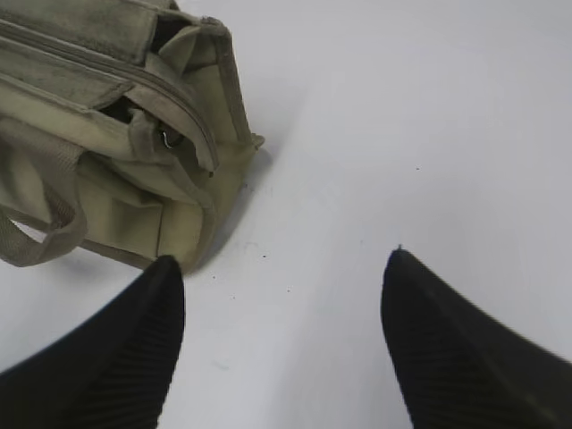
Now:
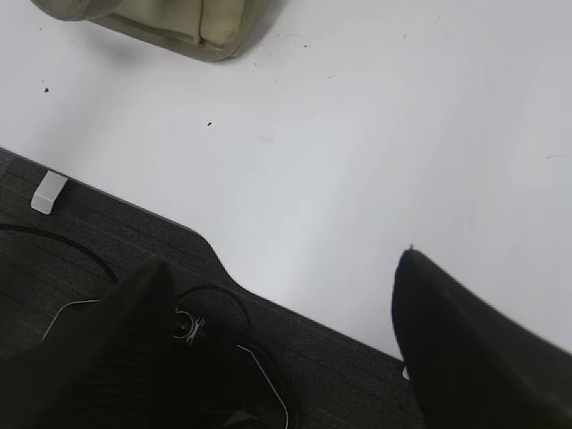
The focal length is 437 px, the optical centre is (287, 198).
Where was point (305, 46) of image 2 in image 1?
[264, 255]
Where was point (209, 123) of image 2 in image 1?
hidden
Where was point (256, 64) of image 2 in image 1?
[215, 278]
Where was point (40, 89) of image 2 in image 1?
out of view
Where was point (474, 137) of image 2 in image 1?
hidden
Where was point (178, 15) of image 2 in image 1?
[135, 238]
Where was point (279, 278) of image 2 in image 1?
out of view
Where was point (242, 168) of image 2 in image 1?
[200, 402]
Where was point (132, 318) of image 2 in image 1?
on the gripper
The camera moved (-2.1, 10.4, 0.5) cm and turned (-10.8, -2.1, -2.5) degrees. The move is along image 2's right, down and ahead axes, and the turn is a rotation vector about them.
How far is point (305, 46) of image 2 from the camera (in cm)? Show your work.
Same point in image 1: (264, 255)
Lens distortion: small
Corrected for the turn = (264, 255) rotated by (10.8, 2.1, 2.5) degrees = (280, 172)
Parallax in y = 172 - 46 = 126 px
Pixels from centre = 172 - 198 = -26 px
Depth = (focal length · move down - pixels from centre · move ahead) / parallax = (437 · 10.4 - (-26) · 0.5) / 126 = (4544.8 - (-13)) / 126 = 4557.8 / 126 = 36.2 cm
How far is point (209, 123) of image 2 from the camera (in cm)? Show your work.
Same point in image 1: hidden, so can't triangulate
Estimated depth ≈ 34.8 cm
